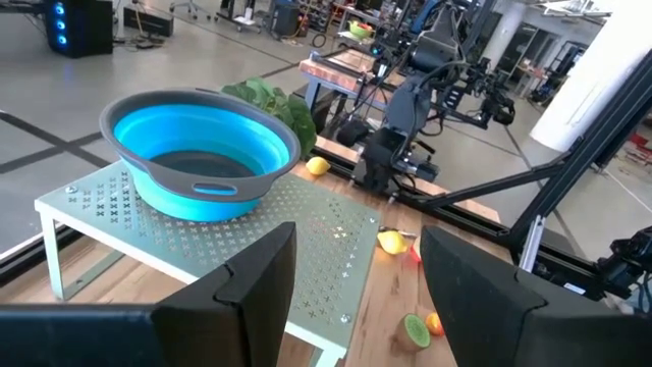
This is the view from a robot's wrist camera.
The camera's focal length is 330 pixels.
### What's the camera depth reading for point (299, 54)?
I'd estimate 458 cm.

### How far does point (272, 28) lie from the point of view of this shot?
Depth: 493 cm.

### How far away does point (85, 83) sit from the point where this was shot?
Close to 257 cm.

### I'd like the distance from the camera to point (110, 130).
30 cm, roughly.

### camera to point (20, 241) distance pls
133 cm from the camera.

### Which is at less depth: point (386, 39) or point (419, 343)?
Closer: point (419, 343)

